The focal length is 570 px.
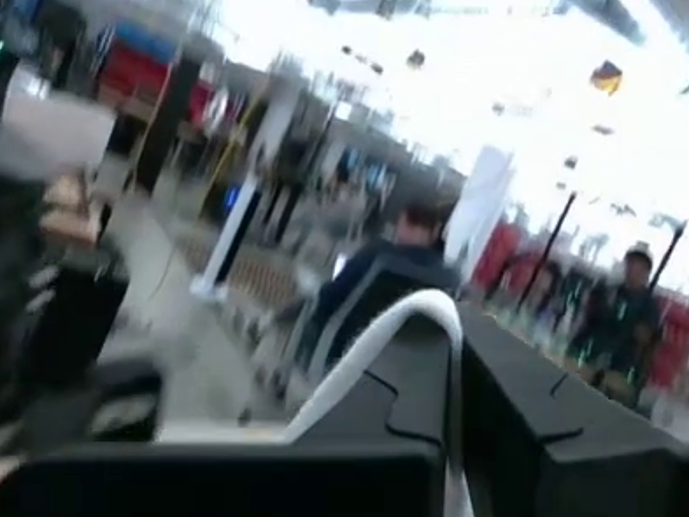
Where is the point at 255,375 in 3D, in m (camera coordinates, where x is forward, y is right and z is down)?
(3.095, -0.470, 0.624)

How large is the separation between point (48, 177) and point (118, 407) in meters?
0.12

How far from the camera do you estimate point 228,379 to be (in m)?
2.96

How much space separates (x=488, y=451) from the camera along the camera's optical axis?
0.248 ft

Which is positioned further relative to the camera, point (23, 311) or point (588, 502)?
point (23, 311)

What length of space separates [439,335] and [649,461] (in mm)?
51

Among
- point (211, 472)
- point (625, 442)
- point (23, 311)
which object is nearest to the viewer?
point (211, 472)

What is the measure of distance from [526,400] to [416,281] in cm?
234.6

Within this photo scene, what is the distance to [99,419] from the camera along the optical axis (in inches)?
10.74

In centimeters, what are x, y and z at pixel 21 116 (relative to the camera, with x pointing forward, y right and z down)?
(202.1, -111.8, -49.6)

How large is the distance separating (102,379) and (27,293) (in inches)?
2.13

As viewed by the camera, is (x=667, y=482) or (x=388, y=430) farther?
(x=388, y=430)

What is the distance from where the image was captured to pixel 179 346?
308.1 cm

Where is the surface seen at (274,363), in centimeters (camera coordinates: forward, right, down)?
(304.1, -36.1, 55.0)

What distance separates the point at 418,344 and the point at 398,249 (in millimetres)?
2382

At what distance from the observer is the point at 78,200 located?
6.192 ft

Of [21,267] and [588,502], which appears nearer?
[588,502]

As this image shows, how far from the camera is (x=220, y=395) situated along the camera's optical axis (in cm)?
279.3

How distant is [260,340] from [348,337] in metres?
0.87

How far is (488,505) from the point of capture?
7.7 centimetres

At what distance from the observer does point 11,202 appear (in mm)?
286

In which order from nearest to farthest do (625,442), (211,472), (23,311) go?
(211,472) < (625,442) < (23,311)

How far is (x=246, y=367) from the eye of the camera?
10.341ft
